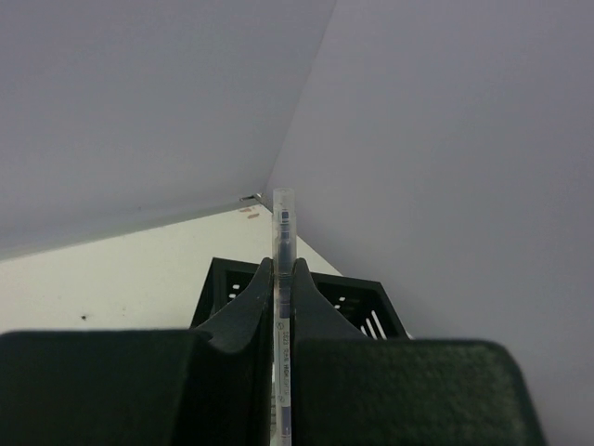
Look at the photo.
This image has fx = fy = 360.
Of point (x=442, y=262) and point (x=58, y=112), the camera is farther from point (x=442, y=262).
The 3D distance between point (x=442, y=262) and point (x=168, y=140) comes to 44 centimetres.
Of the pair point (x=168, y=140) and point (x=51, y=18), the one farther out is point (x=168, y=140).
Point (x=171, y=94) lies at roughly 47 centimetres from the camera.
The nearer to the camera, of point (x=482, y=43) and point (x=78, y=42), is point (x=78, y=42).
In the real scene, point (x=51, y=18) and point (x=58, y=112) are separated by 9 centimetres, point to point.
